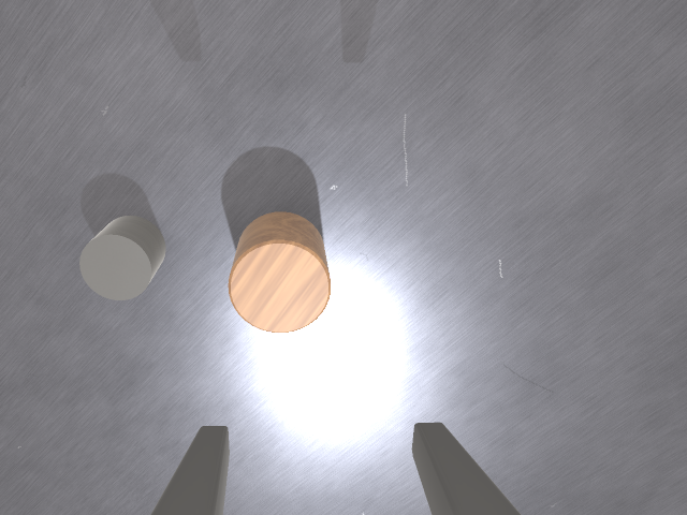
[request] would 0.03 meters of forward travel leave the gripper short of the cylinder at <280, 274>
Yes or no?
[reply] Yes
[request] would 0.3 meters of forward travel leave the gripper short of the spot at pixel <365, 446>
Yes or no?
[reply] No
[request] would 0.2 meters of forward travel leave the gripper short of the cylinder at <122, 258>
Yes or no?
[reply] No
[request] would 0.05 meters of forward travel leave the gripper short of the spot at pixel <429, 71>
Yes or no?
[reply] Yes
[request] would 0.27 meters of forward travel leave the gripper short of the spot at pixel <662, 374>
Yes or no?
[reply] No
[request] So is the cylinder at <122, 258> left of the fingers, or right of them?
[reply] Left
